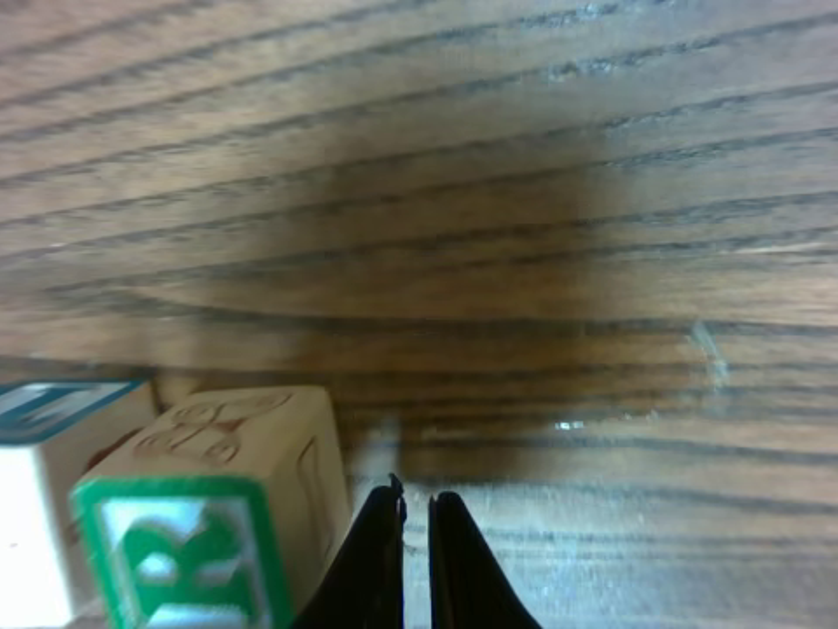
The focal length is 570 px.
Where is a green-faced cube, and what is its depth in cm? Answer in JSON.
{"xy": [213, 505], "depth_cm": 7.7}
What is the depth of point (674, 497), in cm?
10.1
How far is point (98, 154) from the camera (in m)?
0.100
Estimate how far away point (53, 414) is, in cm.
9.3
